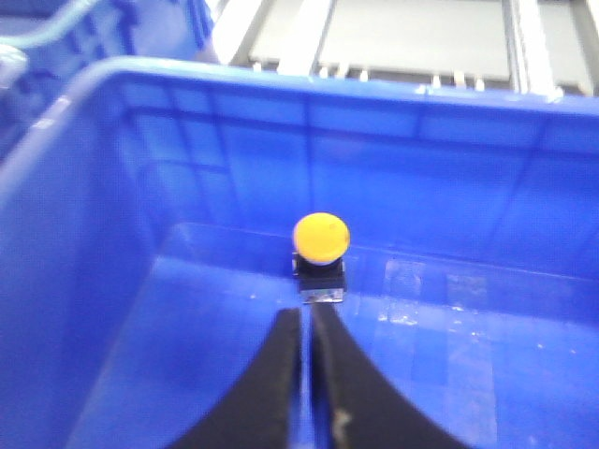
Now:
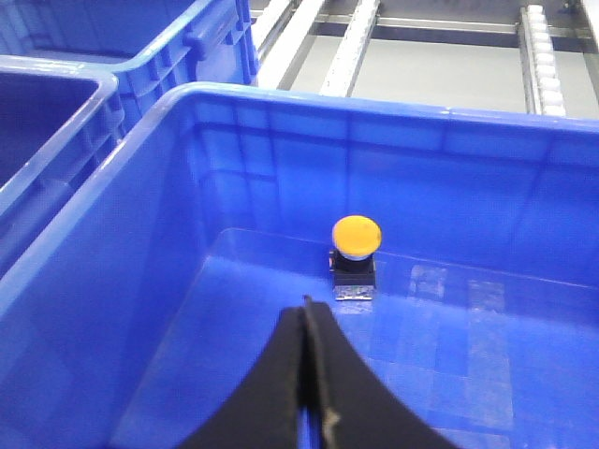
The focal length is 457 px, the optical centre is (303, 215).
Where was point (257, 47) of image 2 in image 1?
[211, 3]
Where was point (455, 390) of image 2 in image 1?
[434, 403]
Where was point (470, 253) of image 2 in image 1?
[449, 244]
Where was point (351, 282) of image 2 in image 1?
[318, 286]
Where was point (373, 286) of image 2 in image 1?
[343, 288]
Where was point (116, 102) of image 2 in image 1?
[27, 85]
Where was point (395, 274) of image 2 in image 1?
[368, 270]
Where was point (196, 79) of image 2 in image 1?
[132, 47]
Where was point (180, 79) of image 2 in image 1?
[112, 50]
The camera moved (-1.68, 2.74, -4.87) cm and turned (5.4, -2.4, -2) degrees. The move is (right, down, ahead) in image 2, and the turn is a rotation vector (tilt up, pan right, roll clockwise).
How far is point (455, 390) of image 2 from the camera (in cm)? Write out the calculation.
Match in image 1: (434, 403)
Lens distortion: small
With the camera's turn undone = (434, 403) rotated by (-5.4, 2.4, 2) degrees = (454, 464)
Shift in y = 464 - 390 = 74 px
Pixels from centre = 464 - 215 = 249 px
Depth = (focal length * move down - pixels from centre * move ahead) / shift = (457 * 2.74 - 249 * (-4.87)) / 74 = (1252.18 - (-1212.63)) / 74 = 2464.81 / 74 = 33.3 cm
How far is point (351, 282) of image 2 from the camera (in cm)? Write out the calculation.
Match in image 1: (318, 286)
Lens distortion: small
With the camera's turn undone = (318, 286) rotated by (-5.4, 2.4, 2) degrees = (334, 332)
Shift in y = 332 - 282 = 50 px
Pixels from centre = 332 - 215 = 117 px
Depth = (focal length * move down - pixels from centre * move ahead) / shift = (457 * 2.74 - 117 * (-4.87)) / 50 = (1252.18 - (-569.79)) / 50 = 1821.97 / 50 = 36.4 cm
